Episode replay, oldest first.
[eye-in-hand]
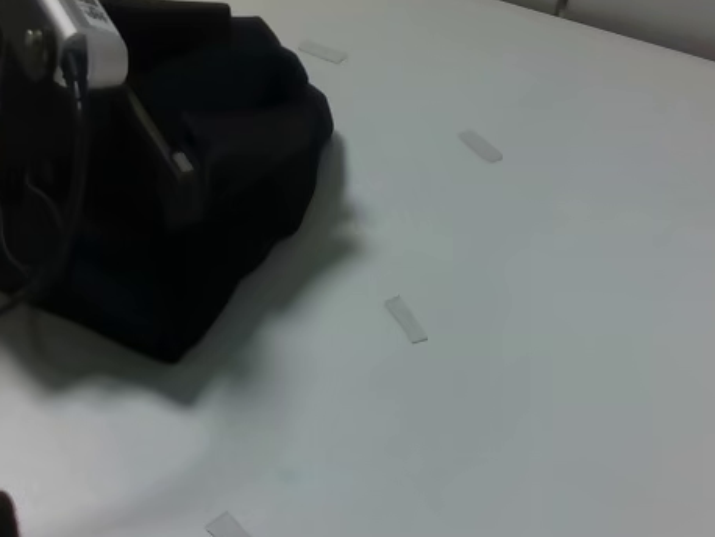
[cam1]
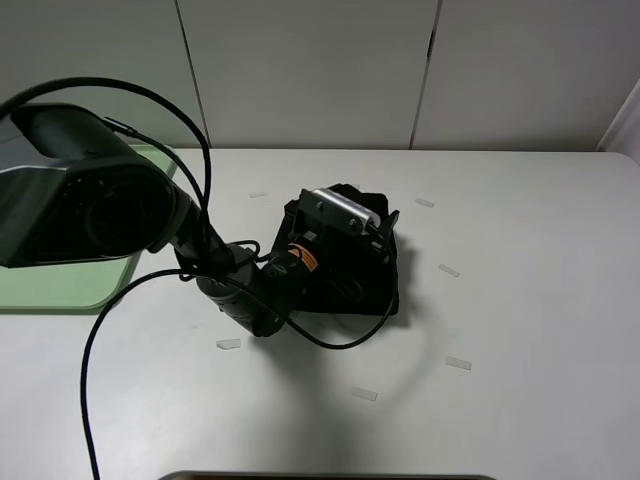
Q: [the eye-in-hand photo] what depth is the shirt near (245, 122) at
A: roughly 17.0 in
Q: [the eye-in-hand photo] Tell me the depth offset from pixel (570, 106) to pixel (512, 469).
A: roughly -7.2 in
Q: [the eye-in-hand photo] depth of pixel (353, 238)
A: roughly 20.0 in
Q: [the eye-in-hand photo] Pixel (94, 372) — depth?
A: roughly 17.1 in
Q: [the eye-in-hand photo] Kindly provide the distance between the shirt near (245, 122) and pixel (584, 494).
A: roughly 8.8 in
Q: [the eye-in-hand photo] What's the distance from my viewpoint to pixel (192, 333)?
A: roughly 17.3 in
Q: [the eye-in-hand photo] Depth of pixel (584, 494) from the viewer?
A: roughly 16.3 in
